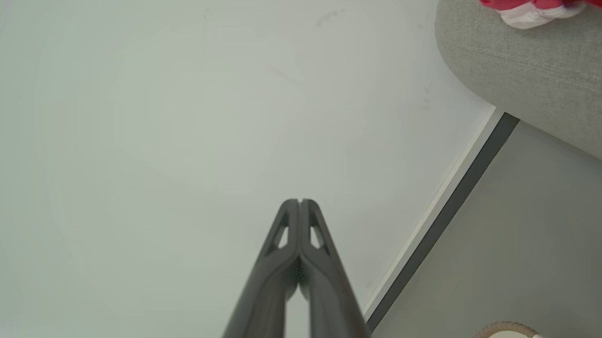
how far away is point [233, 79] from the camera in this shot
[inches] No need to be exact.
21 in or so.
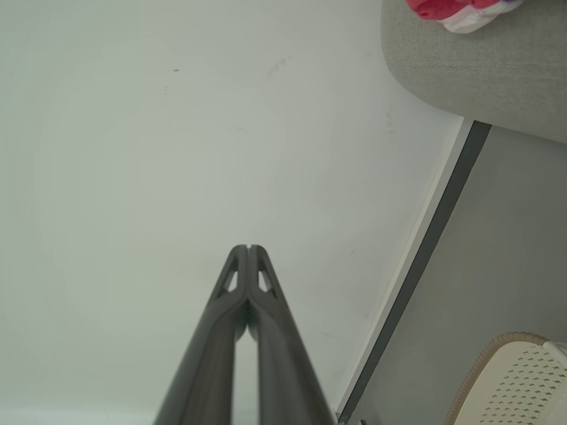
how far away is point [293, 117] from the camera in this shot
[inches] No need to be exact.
21 in or so.
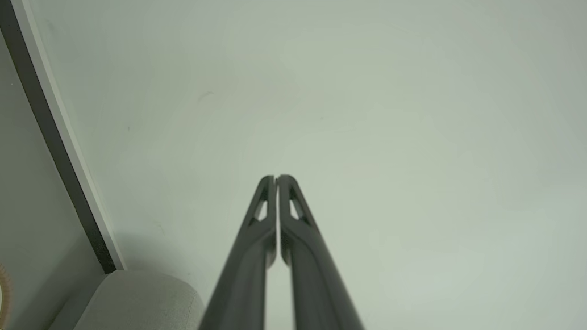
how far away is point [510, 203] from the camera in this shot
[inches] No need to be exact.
29 in or so.
